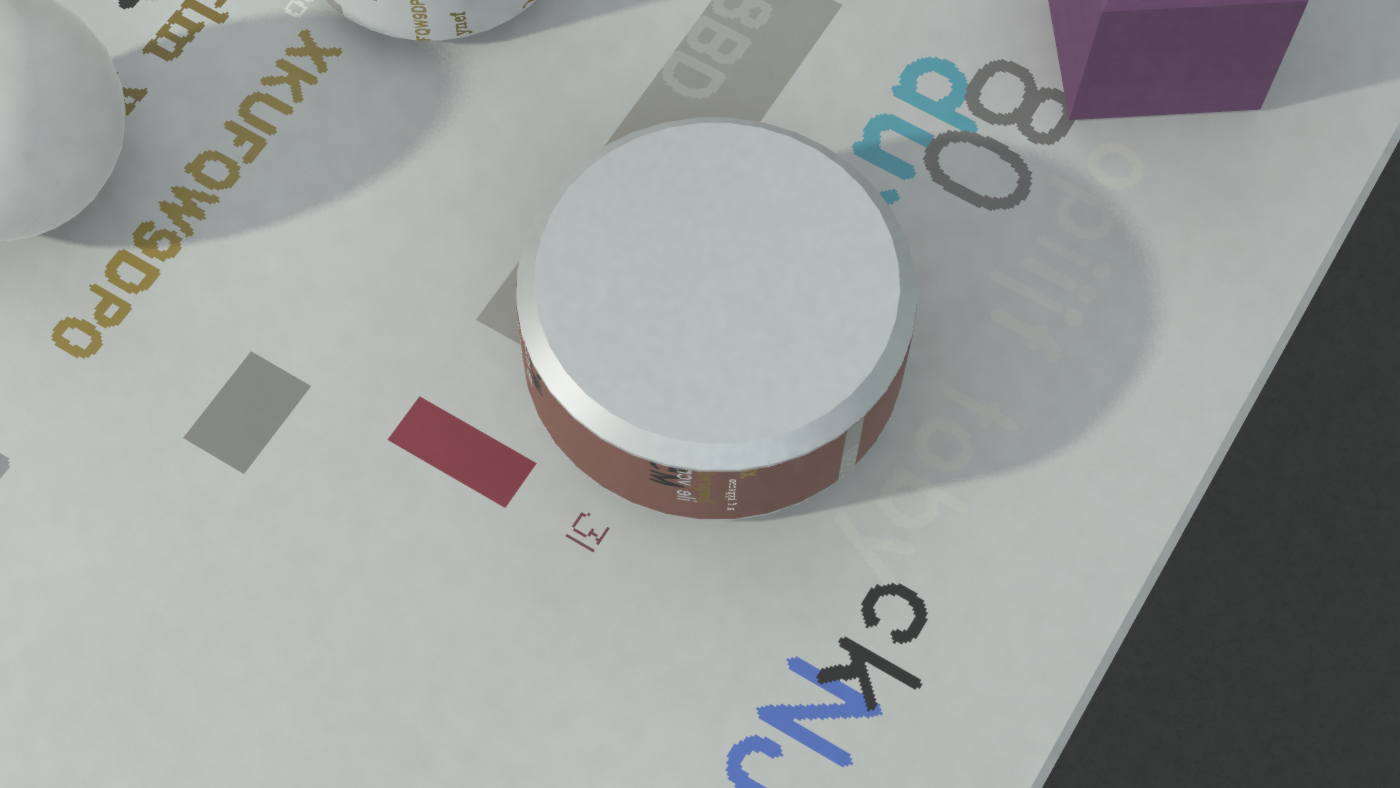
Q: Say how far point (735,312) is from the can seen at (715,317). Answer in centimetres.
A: 0.4 centimeters
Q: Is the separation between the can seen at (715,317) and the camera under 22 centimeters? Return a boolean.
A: False
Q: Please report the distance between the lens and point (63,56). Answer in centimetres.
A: 47.2 centimeters
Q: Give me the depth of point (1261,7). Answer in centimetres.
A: 48.9 centimeters
